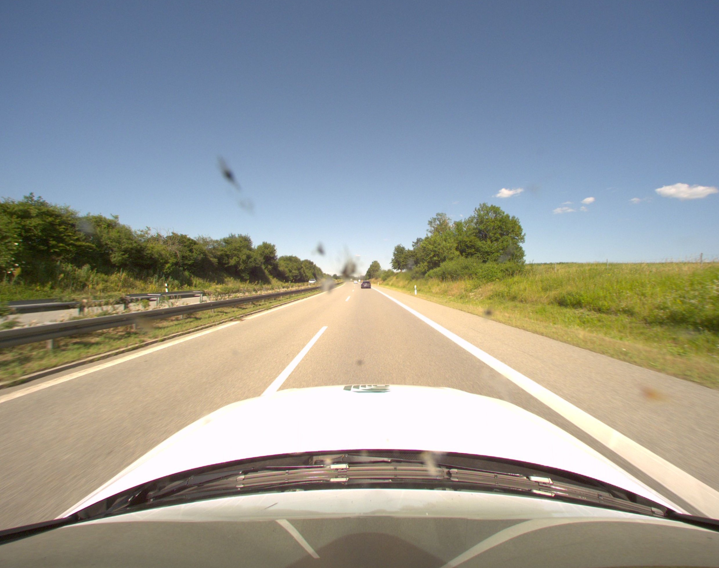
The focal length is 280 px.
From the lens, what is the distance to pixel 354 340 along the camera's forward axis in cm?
708

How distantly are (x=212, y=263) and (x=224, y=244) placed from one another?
27.9 feet

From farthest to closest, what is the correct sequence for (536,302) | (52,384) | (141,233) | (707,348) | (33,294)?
(141,233)
(33,294)
(536,302)
(707,348)
(52,384)

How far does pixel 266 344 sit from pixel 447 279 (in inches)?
1231

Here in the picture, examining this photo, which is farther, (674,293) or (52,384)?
(674,293)

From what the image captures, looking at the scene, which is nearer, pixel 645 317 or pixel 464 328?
pixel 464 328

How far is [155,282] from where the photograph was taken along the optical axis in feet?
104

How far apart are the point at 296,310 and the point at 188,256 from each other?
32.5 m

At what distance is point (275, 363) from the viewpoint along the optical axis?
520 centimetres

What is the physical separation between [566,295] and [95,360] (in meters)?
16.5

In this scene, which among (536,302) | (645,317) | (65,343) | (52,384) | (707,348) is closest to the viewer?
(52,384)

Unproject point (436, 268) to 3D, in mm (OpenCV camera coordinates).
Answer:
(11830, -2302, 42697)

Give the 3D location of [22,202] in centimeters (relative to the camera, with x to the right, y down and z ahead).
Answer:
(-2562, -615, 2159)

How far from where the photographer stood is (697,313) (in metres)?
7.79

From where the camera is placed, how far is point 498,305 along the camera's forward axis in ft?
56.9

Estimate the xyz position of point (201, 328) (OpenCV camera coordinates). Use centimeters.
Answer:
(-518, 143, 933)

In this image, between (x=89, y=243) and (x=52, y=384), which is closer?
(x=52, y=384)

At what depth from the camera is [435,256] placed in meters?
46.9

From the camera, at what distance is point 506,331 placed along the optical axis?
7.81 m

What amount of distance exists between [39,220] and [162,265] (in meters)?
11.7

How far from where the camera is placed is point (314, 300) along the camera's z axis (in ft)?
70.5

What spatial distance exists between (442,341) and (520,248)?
6007 centimetres

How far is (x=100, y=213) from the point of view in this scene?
97.4ft
